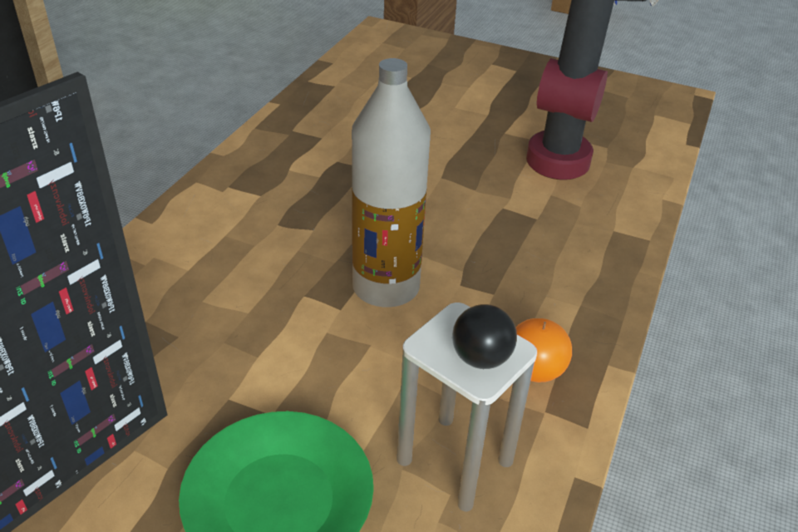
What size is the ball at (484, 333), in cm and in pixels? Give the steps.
True size ≈ 5.5 cm
Endpoints: (484, 304), (484, 368)
Size in the image = 368 - 304 = 64 px
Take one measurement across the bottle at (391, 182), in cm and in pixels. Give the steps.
True size ≈ 8.5 cm
Endpoints: (352, 182), (426, 182)
Size in the image = 426 - 352 = 74 px
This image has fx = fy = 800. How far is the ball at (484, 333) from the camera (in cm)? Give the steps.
Distance = focal length · true size / size in the image = 800 · 5.5 / 64 = 68.8 cm
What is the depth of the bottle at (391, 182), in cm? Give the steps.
Distance = focal length · true size / size in the image = 800 · 8.5 / 74 = 91.9 cm
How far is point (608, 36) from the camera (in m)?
3.106
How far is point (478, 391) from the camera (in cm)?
69.2
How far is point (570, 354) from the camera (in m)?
0.905
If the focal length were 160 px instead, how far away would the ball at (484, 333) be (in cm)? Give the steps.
Distance = focal length · true size / size in the image = 160 · 5.5 / 64 = 13.8 cm
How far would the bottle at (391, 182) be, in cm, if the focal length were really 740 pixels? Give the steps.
Distance = focal length · true size / size in the image = 740 · 8.5 / 74 = 85.0 cm
